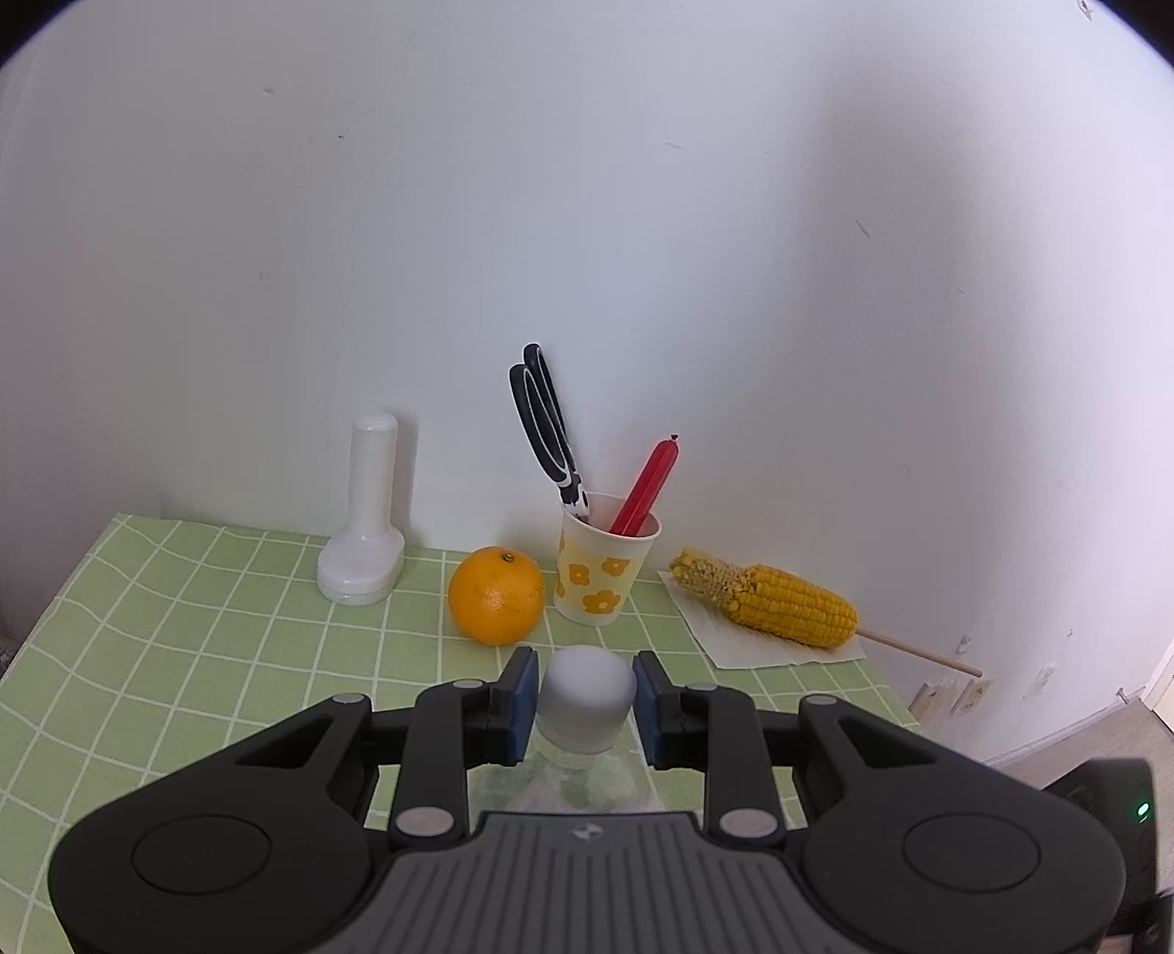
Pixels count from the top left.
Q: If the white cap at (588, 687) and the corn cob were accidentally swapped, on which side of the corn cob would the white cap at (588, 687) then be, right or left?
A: right
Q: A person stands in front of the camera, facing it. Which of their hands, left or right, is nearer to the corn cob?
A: left
